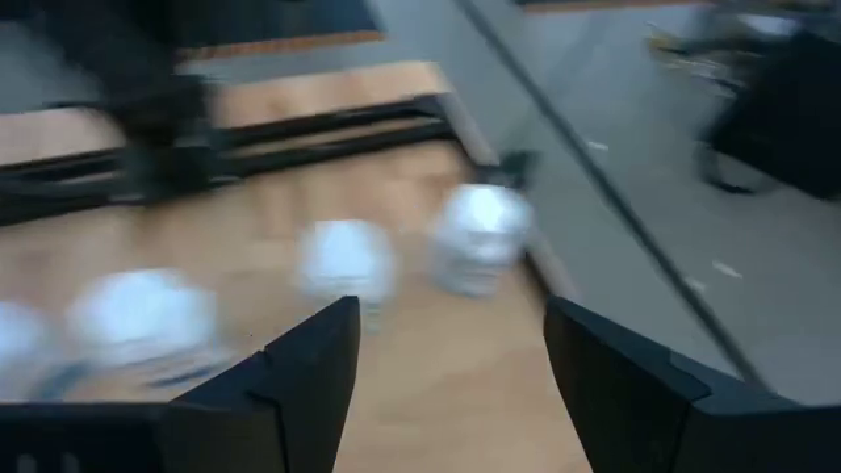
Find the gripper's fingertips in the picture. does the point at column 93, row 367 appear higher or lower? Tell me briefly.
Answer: In the picture, the point at column 93, row 367 appears lower than the gripper's fingertips.
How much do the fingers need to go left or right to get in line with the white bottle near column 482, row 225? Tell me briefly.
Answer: My estimate is 1.3 in right.
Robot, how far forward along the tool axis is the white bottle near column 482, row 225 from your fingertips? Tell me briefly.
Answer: About 6.4 in along the axis.
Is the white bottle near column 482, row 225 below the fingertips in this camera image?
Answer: No.
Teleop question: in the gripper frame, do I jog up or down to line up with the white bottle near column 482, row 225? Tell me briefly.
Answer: It's down in the gripper's frame.
